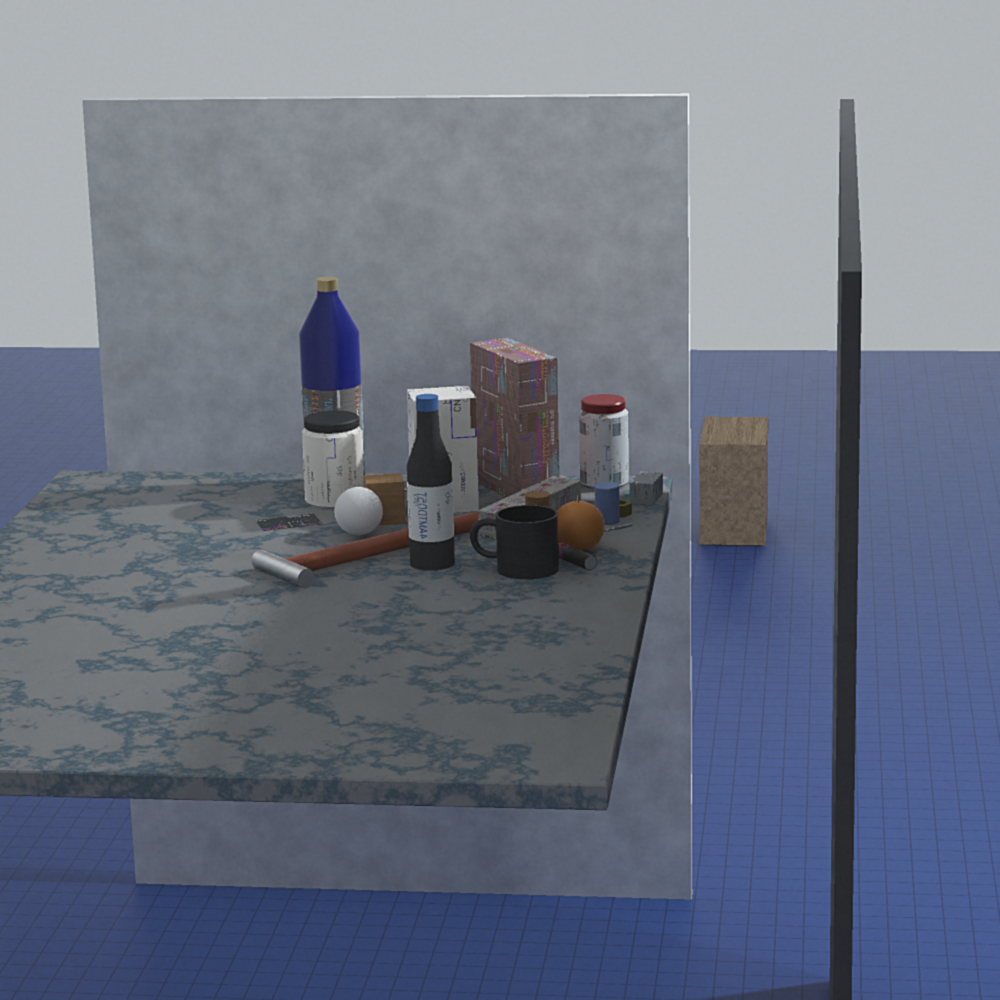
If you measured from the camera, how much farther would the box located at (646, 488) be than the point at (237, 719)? ~0.77m
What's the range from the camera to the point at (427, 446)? ~3.51m
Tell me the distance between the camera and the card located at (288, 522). ~3.77m
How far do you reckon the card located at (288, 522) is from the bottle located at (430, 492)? ~0.33m
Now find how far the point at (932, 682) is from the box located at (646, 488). ~1.79m
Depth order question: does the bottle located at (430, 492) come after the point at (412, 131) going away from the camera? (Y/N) N
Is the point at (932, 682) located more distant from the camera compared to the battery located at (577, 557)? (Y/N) Y
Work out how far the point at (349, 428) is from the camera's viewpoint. ~3.80m
